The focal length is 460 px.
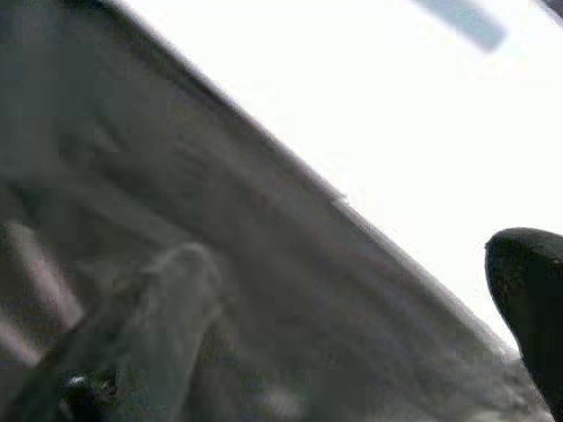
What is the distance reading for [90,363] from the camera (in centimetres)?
6.4

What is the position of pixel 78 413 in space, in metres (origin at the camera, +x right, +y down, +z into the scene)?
(-0.026, 0.026, 0.061)

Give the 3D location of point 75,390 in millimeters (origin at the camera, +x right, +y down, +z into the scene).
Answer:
(-27, 23, 62)

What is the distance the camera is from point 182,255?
0.294 ft

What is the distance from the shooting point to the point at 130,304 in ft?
0.239

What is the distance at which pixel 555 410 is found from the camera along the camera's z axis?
0.076 metres

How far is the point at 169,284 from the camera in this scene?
0.268 feet

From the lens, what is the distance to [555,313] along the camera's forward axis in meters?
0.075

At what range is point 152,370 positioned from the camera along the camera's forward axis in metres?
0.074

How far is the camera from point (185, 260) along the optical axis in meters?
0.090

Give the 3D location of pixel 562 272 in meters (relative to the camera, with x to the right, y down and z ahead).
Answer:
(0.046, 0.010, 0.072)

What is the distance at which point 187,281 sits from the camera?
88 millimetres
